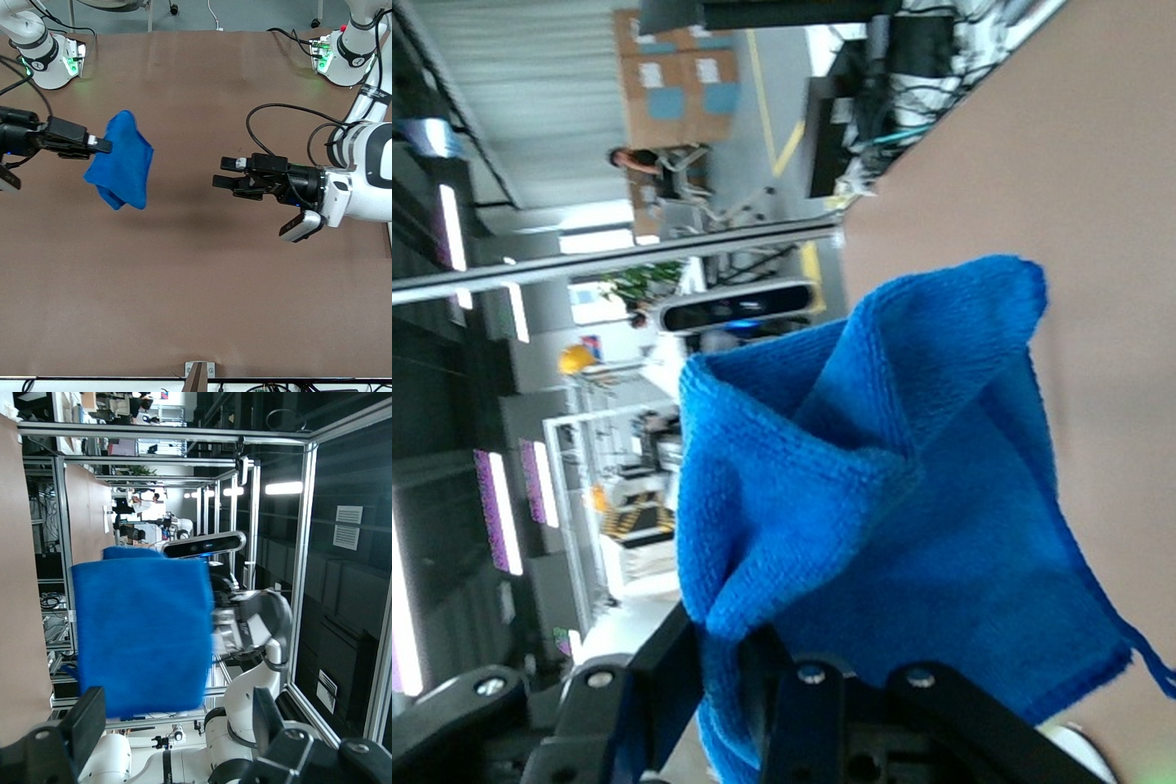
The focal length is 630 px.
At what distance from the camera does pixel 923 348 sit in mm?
127

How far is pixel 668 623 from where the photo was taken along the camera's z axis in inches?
5.54

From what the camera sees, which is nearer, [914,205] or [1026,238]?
[1026,238]

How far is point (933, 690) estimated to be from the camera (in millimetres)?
106

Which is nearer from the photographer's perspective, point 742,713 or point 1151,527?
point 742,713

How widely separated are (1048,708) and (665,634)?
0.288 feet

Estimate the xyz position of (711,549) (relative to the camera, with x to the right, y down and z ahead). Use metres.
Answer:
(-0.014, 0.031, 0.122)

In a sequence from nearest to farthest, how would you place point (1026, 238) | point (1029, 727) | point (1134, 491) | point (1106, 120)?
point (1029, 727) < point (1106, 120) < point (1134, 491) < point (1026, 238)

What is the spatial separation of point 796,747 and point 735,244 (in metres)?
1.471

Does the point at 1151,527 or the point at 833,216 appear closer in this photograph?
the point at 1151,527

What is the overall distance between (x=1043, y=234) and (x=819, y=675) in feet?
2.776

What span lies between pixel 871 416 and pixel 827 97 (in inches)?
49.29

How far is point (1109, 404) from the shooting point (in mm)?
775

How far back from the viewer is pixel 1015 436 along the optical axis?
0.152 m

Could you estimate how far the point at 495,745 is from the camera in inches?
3.84

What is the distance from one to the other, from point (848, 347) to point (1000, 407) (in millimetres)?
50

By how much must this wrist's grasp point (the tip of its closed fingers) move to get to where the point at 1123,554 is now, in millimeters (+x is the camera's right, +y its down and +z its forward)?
(439, 142, 634)

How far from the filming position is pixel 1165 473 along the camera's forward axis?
70.8 centimetres

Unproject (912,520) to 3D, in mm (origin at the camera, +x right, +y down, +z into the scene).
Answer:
(29, 30, 147)

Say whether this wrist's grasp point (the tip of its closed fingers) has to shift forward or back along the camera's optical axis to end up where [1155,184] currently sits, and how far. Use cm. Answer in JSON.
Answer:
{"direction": "forward", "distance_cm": 49.3}

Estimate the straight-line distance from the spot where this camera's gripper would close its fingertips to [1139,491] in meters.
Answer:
0.732

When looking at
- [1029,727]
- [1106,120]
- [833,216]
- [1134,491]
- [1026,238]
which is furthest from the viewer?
[833,216]

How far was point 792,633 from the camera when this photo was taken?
5.35 inches

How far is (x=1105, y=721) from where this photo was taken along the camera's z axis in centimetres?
88.4

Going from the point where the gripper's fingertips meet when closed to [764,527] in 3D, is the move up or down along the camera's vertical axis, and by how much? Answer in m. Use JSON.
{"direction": "up", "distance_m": 0.035}

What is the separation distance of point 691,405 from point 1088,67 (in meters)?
0.786

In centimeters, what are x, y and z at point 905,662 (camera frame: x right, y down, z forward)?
(2.7, 6.1, 14.2)
